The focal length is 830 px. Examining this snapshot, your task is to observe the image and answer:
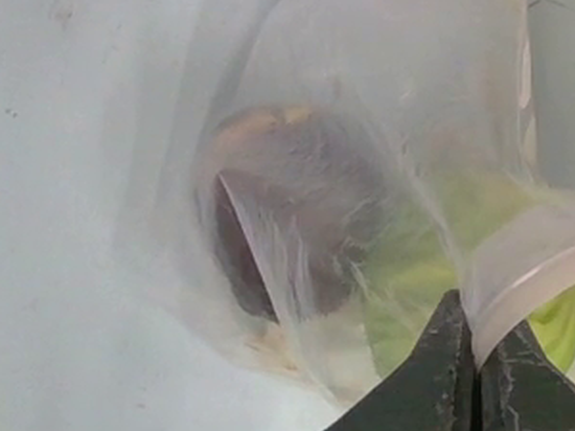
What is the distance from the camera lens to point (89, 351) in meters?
0.383

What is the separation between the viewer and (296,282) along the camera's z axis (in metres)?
0.322

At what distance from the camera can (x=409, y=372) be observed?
105mm

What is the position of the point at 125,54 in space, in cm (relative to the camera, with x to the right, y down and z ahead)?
(-6.7, -7.0, 38.3)

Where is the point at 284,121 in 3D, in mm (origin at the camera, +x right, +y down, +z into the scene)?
(1, -39, 354)

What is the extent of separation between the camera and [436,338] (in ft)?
0.392

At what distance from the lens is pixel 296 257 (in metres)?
0.324

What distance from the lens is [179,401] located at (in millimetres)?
379

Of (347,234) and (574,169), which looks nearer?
(347,234)

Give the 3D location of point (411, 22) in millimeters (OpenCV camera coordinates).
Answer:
(54, -85, 359)

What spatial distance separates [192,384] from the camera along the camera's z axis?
0.378m

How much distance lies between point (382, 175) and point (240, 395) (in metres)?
0.120

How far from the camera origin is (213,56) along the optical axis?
379 millimetres

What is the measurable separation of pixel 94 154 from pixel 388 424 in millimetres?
313

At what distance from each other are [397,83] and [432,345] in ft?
0.811

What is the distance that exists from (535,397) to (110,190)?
309 mm

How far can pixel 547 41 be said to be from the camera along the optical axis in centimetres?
36.3

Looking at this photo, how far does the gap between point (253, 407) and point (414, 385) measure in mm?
284

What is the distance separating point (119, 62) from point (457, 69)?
0.146 metres
